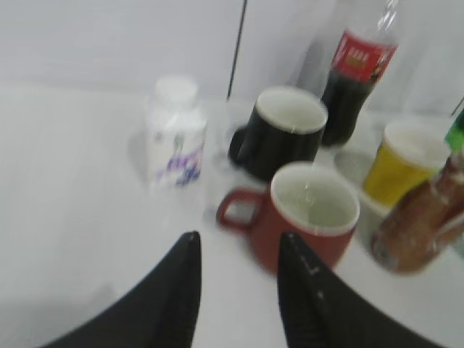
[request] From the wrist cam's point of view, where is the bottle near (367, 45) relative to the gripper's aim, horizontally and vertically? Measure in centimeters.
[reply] I'd say 14.1 cm to the right and 5.4 cm up.
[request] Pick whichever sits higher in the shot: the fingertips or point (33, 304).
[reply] The fingertips are higher in the shot.
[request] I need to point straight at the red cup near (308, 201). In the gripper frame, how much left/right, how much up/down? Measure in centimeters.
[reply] The in-plane displacement from the gripper axis to the red cup near (308, 201) amounts to 7.1 cm to the right and 8.6 cm down.
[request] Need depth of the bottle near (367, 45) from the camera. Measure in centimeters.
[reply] Around 38.7 cm.
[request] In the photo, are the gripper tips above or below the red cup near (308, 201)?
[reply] The gripper tips appear below the red cup near (308, 201) in the photo.
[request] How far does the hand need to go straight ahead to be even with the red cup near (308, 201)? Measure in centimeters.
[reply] Around 21.4 cm to go.
